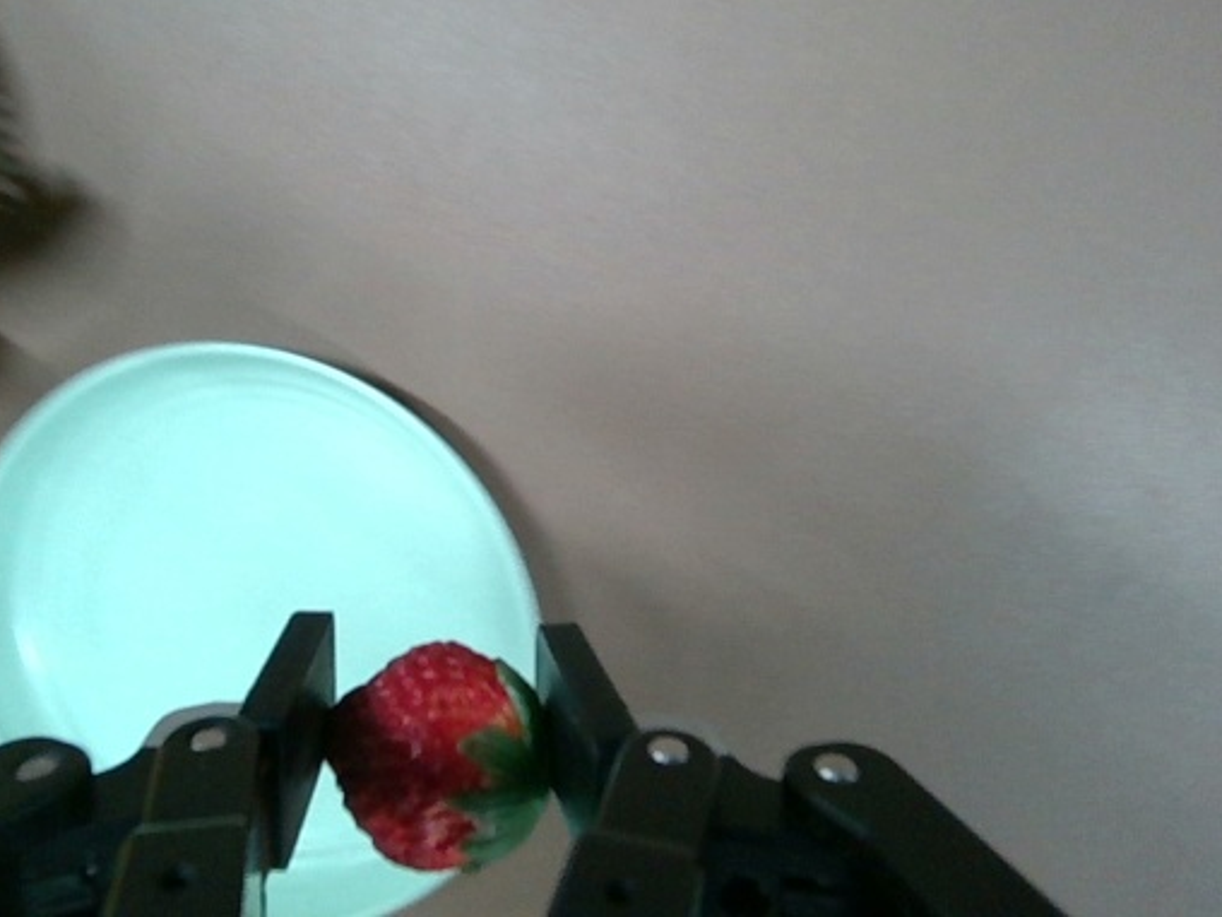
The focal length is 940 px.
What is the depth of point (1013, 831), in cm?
29.0
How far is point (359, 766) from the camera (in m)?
0.135
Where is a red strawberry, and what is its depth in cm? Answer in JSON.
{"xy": [434, 747], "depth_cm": 13.1}
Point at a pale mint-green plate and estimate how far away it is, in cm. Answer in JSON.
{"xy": [198, 494], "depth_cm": 31.8}
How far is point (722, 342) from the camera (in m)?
0.287
